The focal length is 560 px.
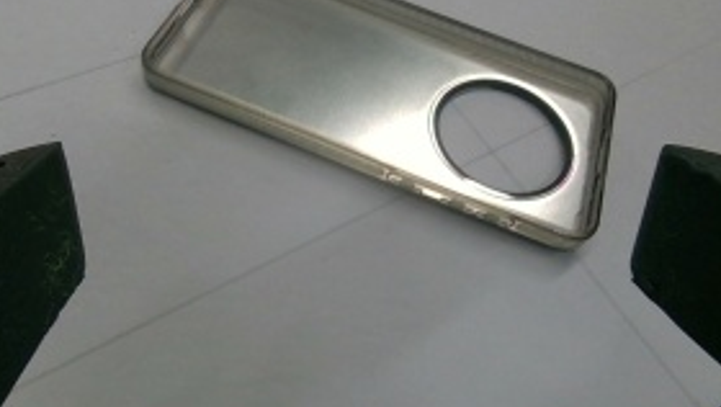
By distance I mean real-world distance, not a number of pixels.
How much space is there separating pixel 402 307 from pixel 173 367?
0.070m

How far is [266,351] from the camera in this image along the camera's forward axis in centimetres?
15.7

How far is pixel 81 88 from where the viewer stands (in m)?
0.186

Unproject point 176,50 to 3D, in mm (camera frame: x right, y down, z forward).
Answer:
(-68, -57, 203)

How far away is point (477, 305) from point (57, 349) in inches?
4.87

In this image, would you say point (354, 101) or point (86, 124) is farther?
point (354, 101)

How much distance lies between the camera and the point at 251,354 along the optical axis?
15.6 cm

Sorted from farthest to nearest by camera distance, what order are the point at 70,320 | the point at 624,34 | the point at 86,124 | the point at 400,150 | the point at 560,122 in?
the point at 624,34, the point at 560,122, the point at 400,150, the point at 86,124, the point at 70,320

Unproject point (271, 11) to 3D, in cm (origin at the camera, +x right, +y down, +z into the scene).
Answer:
(-3.6, -7.7, 22.2)

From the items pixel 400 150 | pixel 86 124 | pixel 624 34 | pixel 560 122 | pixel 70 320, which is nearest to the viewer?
pixel 70 320

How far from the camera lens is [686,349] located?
18.8 centimetres

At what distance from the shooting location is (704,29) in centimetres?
27.0

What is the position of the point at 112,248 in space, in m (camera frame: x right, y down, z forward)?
(-0.074, 0.013, 0.162)

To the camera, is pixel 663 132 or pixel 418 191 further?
pixel 663 132

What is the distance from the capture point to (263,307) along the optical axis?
0.164 meters

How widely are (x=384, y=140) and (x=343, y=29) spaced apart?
54 millimetres

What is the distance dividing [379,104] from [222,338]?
0.104m

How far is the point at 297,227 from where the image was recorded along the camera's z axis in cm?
17.9

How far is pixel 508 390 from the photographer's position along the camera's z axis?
0.168m

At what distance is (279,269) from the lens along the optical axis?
6.71 inches

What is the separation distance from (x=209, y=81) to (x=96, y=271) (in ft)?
0.262

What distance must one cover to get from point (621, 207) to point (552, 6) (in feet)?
0.334
